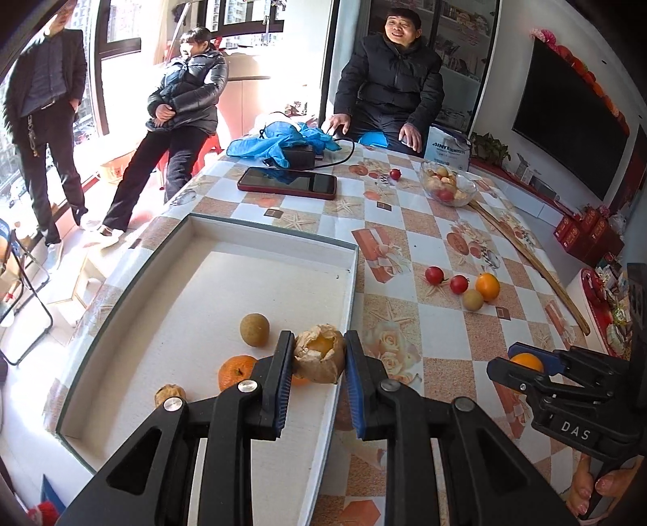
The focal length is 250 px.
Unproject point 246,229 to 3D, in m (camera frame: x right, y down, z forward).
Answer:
(-0.081, -0.053, 0.271)

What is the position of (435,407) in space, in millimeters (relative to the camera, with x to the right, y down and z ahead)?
(38, 43, 67)

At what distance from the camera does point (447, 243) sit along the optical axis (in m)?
0.341

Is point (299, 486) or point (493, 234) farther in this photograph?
point (493, 234)

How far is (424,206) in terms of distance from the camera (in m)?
0.405

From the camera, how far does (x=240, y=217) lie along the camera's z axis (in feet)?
1.069

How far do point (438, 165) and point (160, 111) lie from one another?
1.348 m

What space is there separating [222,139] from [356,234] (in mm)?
1738

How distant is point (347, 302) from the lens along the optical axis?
0.770ft

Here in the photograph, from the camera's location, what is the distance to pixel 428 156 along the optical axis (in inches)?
58.31

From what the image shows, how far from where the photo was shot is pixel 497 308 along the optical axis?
0.267 meters

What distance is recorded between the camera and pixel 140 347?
7.18 inches

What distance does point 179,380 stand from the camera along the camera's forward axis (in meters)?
0.171

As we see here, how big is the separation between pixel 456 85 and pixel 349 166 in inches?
70.58

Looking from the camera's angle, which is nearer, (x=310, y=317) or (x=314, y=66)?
(x=310, y=317)

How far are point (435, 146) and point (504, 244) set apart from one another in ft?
4.637

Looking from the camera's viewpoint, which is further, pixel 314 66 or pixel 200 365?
pixel 314 66
